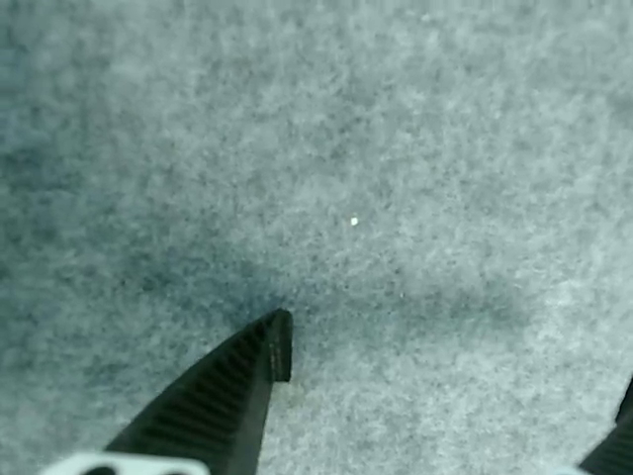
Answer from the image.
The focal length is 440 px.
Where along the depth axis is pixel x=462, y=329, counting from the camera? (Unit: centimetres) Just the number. 12.3
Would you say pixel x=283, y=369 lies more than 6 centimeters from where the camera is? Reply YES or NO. YES
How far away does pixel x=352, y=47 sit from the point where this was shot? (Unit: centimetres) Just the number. 11.0
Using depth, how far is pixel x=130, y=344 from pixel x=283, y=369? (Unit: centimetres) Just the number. 4.0
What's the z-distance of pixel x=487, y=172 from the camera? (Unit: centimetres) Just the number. 11.9
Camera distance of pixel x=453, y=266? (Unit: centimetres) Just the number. 12.1
